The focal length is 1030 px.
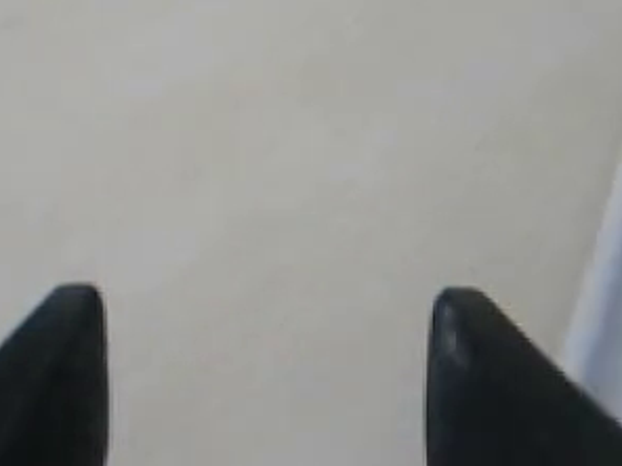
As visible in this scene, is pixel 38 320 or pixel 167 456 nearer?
pixel 38 320

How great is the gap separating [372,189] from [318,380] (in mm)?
56

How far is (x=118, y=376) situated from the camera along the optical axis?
0.28 m

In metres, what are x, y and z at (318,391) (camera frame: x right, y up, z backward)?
(0.002, -0.040, -0.277)

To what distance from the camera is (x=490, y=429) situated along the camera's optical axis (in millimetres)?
97

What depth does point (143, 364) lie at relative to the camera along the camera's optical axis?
0.28 m

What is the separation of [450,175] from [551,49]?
5.1 centimetres

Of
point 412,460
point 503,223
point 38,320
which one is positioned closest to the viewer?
point 38,320

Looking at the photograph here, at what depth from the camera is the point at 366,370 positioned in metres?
0.28

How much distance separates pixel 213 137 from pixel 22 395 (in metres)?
0.22

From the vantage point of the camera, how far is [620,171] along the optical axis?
0.28m

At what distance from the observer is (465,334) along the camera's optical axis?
0.347 feet

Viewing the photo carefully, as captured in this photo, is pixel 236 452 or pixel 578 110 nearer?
pixel 236 452

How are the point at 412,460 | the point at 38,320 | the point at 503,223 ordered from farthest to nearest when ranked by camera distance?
the point at 503,223 > the point at 412,460 > the point at 38,320

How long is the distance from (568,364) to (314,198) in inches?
3.16

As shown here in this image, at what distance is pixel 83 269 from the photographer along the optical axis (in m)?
0.30

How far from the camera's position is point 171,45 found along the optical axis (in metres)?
0.32

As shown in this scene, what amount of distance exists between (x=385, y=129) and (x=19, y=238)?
4.40 inches

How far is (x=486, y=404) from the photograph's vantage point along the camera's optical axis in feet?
0.32

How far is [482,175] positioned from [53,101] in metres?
0.13

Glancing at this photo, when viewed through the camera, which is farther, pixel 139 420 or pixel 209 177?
pixel 209 177

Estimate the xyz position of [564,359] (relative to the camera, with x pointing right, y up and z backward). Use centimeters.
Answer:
(6.3, -3.1, -26.9)

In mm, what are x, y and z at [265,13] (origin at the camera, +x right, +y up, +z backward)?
(-14, 70, -323)
